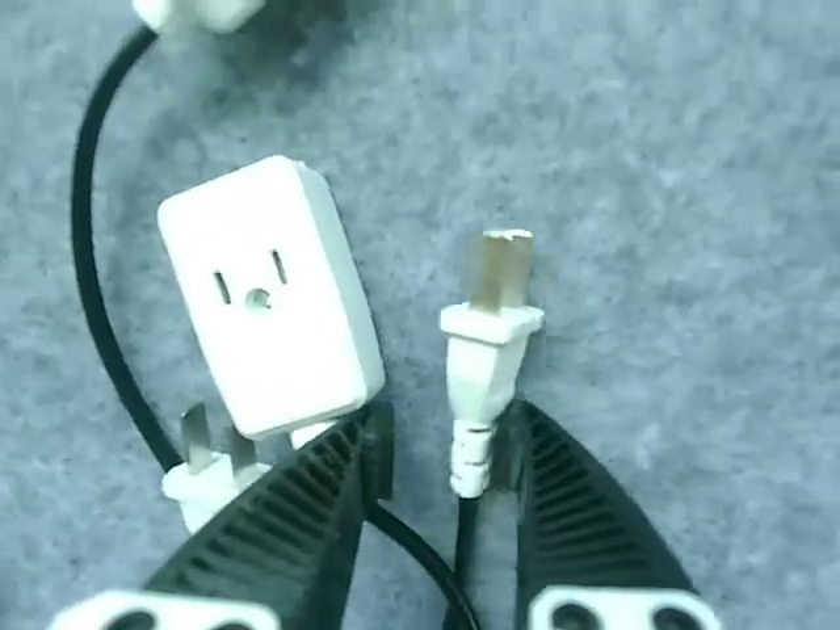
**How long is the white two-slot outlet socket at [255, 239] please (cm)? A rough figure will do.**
approximately 5 cm

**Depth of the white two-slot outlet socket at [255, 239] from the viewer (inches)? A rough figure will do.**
approximately 4 in

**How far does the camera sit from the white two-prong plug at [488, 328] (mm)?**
approximately 112 mm

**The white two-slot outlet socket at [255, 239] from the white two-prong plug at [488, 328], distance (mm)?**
approximately 46 mm

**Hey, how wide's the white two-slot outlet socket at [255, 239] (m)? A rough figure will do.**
approximately 0.03 m

